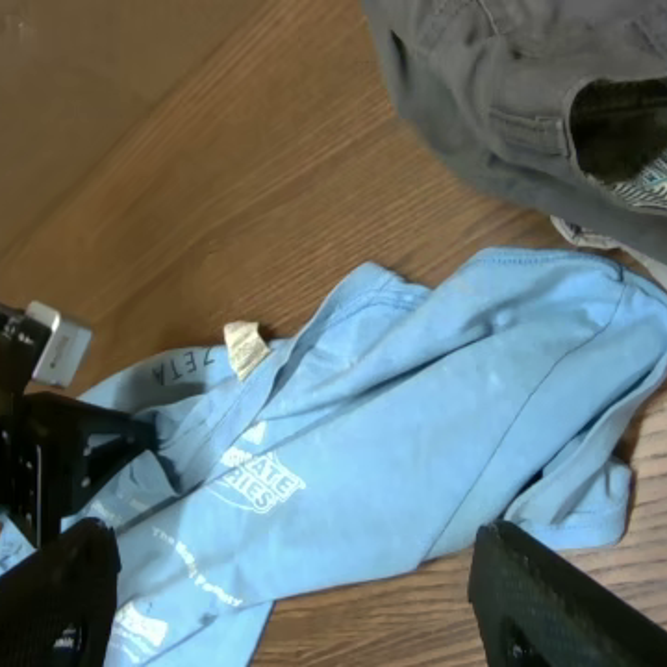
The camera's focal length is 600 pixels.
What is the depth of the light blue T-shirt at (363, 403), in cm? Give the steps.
Physical size ≈ 15.5 cm
Opposite edges: (328, 297), (417, 566)
Apparent size = √((417 - 328)² + (566 - 297)²) = 283 px
Depth = focal length × physical size / apparent size = 600 × 15.5 / 283 = 32.9 cm
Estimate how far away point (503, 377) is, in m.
0.279
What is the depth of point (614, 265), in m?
0.269
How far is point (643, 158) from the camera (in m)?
0.209
